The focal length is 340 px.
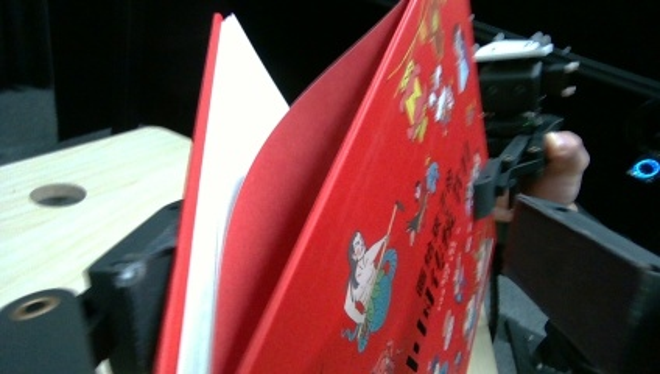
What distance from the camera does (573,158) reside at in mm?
224

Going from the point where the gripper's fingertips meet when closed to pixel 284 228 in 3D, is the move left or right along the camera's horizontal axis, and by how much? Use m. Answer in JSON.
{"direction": "left", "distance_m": 0.022}

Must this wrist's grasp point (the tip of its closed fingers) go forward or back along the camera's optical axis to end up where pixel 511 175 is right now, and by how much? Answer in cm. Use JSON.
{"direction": "forward", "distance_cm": 10.2}

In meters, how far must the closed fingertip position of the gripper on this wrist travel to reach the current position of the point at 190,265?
0.06

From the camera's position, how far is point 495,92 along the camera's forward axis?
0.25 meters

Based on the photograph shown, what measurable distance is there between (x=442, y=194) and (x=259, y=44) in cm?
131.6

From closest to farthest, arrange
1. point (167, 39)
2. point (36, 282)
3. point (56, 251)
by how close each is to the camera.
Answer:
point (36, 282) < point (56, 251) < point (167, 39)

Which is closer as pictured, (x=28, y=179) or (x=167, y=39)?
(x=28, y=179)

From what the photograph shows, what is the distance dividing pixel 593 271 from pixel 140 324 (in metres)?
0.09

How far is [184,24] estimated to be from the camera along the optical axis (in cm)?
139.6

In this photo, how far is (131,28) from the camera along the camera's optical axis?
1365mm

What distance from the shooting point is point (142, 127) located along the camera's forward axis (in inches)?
64.06

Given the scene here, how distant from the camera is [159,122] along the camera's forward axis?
63.66 inches

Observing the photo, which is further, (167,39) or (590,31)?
(167,39)

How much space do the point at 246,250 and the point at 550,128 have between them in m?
0.25

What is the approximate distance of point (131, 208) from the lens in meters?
0.40

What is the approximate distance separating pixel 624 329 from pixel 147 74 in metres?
1.80

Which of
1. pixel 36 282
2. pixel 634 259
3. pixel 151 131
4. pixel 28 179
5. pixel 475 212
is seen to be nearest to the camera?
pixel 634 259

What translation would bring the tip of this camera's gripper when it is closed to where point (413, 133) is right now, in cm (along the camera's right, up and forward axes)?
(2.0, 2.6, 0.5)

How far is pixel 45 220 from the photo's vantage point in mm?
344

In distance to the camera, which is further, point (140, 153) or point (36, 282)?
point (140, 153)

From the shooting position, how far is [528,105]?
0.794ft

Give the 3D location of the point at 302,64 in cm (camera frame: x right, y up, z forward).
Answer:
(-10.3, 46.1, 127.1)

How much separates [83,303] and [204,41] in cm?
154.8

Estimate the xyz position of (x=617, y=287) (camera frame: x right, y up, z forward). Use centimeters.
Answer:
(5.3, -1.9, 6.2)

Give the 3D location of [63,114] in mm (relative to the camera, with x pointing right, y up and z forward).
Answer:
(-1064, 290, 1335)

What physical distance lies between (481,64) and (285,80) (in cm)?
114.3
